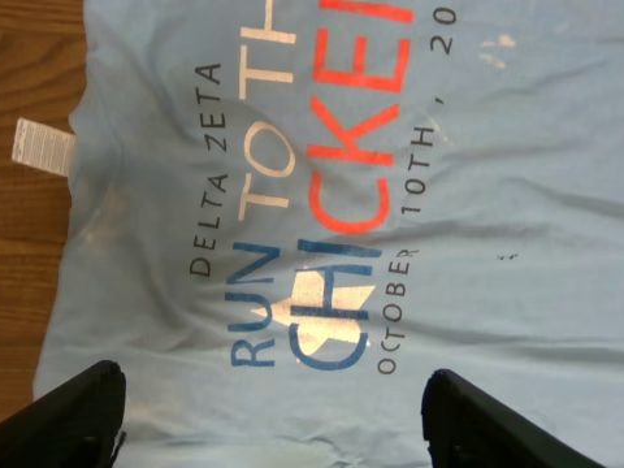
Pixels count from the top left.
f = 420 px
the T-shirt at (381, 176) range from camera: 27.7 centimetres
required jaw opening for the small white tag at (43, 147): 3.4 centimetres
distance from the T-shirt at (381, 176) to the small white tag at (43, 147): 21.2 centimetres
